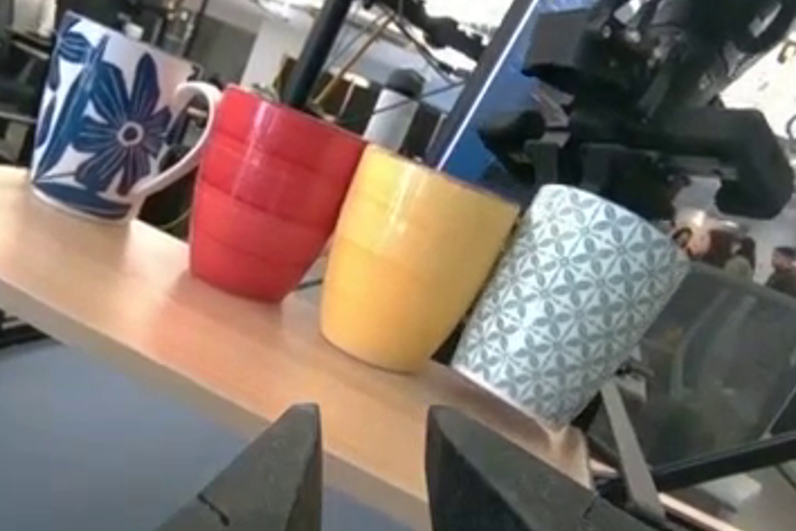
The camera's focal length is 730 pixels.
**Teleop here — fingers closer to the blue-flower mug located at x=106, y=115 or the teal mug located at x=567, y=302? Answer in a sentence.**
The hand is nearer to either the blue-flower mug located at x=106, y=115 or the teal mug located at x=567, y=302, and that one is the teal mug.

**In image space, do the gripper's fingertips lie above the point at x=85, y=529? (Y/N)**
Y.

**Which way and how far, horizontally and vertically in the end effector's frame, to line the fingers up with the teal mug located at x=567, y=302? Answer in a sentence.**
The alignment correction needed for the teal mug located at x=567, y=302 in the gripper's frame is 4.2 inches to the right and 2.2 inches down.

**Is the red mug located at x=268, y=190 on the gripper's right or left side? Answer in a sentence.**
Relative to the end effector, the red mug located at x=268, y=190 falls on the left.

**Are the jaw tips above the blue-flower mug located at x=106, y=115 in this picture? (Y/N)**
N.

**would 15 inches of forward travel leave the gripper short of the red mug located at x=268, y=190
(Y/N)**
N.

